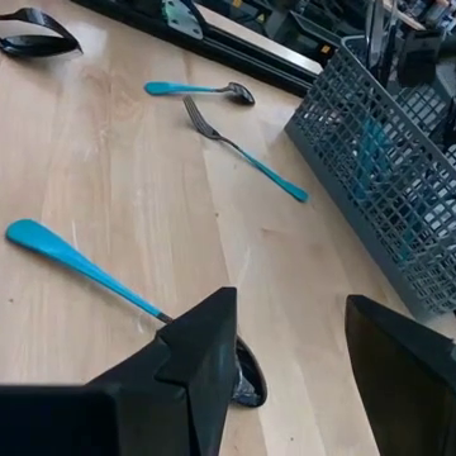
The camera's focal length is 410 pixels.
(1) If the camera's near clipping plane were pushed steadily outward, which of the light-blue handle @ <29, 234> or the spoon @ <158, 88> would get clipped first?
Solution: the light-blue handle
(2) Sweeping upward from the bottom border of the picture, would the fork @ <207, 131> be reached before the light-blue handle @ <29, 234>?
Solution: no
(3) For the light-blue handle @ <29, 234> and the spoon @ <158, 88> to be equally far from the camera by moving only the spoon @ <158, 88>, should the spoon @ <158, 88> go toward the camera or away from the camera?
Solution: toward the camera
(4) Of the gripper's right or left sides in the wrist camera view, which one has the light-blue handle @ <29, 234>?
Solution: left
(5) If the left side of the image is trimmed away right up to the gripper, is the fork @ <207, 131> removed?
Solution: yes
